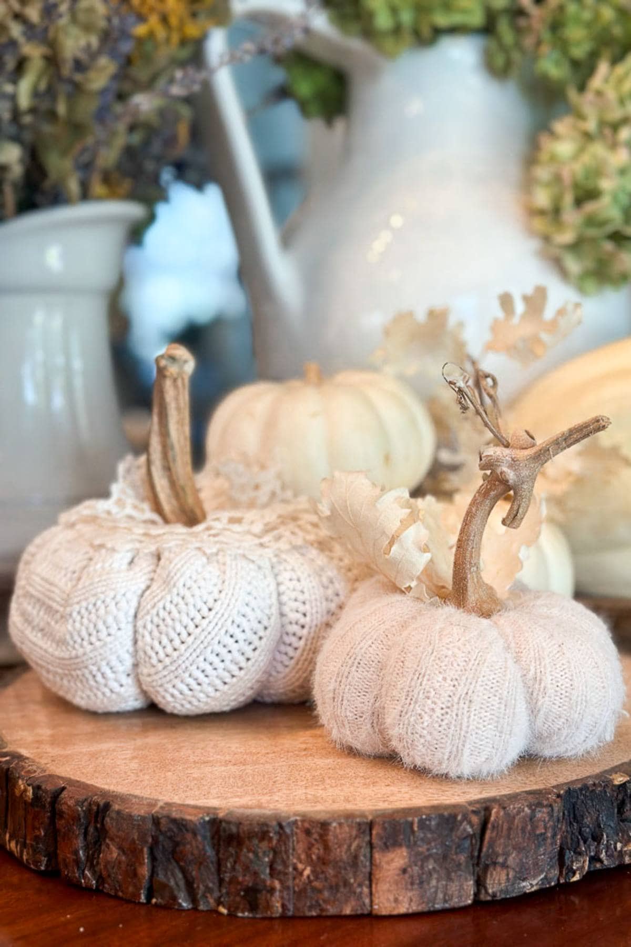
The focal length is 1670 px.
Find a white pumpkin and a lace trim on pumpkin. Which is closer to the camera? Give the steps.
White pumpkin: pixel (327, 428), depth ≈ 75.6 cm
Lace trim on pumpkin: pixel (227, 521), depth ≈ 66.8 cm
Depths: 66.8 < 75.6
Closer: lace trim on pumpkin
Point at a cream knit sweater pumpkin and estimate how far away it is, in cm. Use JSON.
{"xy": [180, 598], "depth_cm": 62.5}
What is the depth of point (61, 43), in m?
0.761
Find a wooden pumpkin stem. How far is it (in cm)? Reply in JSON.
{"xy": [498, 484], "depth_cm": 58.1}
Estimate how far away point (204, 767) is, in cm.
58.5
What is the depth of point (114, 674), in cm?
63.6
